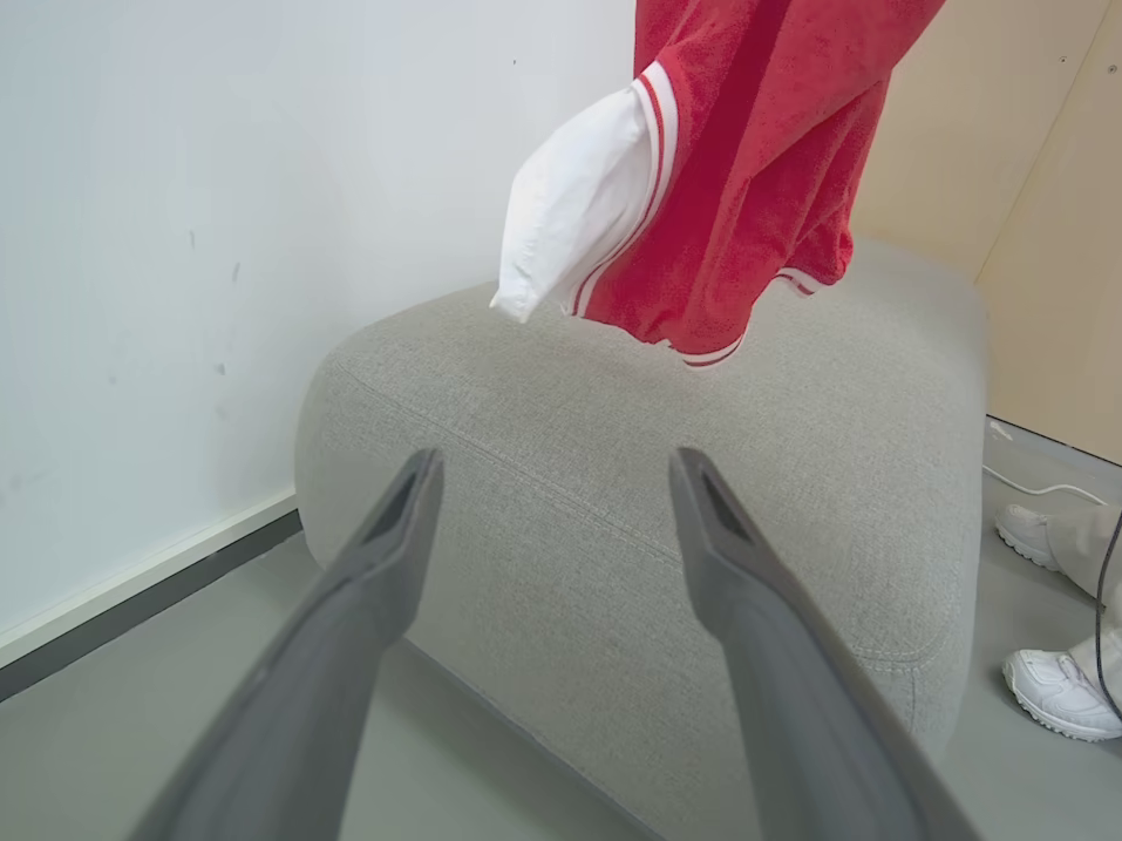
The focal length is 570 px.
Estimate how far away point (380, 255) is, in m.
0.653
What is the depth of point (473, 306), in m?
0.552
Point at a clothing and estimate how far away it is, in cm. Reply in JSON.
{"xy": [684, 195], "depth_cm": 30.0}
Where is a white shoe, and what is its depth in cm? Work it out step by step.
Location: (1059, 696)
Edges: (1039, 722), (1086, 678)
Size in pixels = sqrt((1086 - 1039)^2 + (722 - 678)^2) = 64 px
True size: about 7.6 cm
Distance = focal length * true size / size in pixels = 570 * 7.6 / 64 = 67.7 cm
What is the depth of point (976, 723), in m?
0.658
